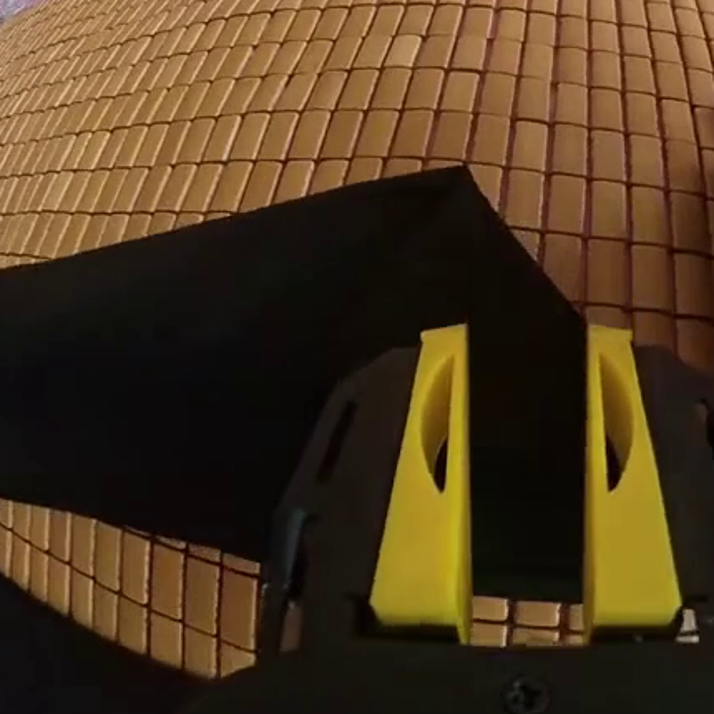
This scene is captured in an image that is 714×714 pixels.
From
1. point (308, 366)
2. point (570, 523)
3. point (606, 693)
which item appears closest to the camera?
point (606, 693)

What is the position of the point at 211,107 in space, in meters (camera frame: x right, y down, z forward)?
(-0.142, -0.211, 0.383)

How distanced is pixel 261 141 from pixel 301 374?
0.194 metres

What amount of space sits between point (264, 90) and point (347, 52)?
0.253ft

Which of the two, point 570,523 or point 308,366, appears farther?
point 308,366

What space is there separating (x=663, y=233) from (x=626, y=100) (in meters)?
0.122

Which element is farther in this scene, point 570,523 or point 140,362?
point 140,362

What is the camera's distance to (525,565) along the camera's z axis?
0.212 metres

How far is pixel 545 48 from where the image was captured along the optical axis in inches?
12.01

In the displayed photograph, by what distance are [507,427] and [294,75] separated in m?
0.334

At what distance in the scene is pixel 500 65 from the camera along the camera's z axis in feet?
1.016

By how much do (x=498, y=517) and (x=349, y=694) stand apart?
19.1 cm

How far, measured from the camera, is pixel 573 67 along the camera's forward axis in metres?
0.293

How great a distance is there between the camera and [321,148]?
0.330m

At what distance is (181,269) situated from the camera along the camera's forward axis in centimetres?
32.6

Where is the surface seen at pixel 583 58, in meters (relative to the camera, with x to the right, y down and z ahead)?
(0.163, -0.242, 0.294)

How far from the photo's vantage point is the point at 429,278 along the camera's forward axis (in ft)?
0.883

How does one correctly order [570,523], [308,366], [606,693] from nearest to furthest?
[606,693], [570,523], [308,366]

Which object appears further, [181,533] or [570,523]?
[181,533]

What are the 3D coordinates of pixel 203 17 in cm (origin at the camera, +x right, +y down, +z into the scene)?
(-20.1, -35.8, 44.0)

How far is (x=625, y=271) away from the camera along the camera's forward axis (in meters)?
0.240

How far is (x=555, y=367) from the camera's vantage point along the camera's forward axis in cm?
23.4

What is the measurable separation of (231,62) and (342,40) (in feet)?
0.366
